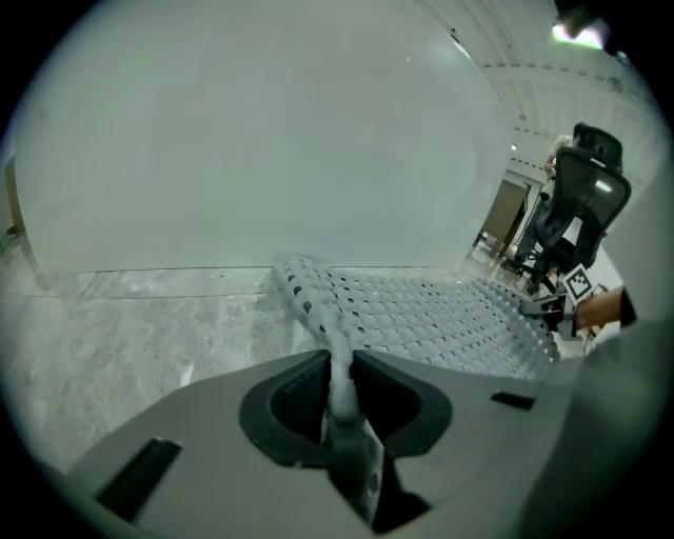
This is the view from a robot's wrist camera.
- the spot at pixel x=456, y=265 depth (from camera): 54 cm
